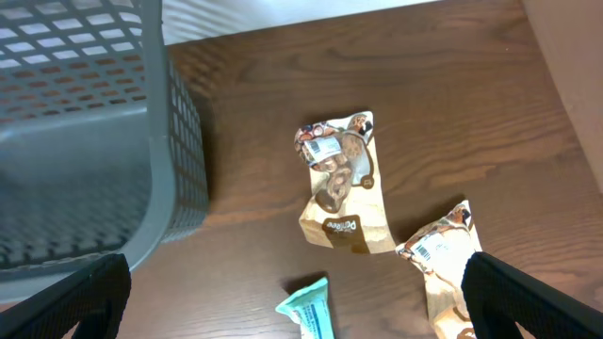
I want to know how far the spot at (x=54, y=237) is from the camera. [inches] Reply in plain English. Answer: Along the camera's viewing axis, the spot at (x=54, y=237) is 18.4 in out.
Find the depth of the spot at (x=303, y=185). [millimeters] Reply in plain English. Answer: The distance from the camera to the spot at (x=303, y=185) is 511 mm.
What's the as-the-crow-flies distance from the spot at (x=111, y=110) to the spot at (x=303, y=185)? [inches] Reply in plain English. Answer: Measured point to point, the spot at (x=111, y=110) and the spot at (x=303, y=185) are 13.7 in apart.
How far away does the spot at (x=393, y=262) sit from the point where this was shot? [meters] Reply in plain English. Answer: In this image, the depth of the spot at (x=393, y=262) is roughly 0.482 m.
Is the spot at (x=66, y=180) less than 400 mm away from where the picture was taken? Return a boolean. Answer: false
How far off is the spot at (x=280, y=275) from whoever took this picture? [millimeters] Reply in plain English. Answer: The estimated depth of the spot at (x=280, y=275) from the camera is 480 mm.
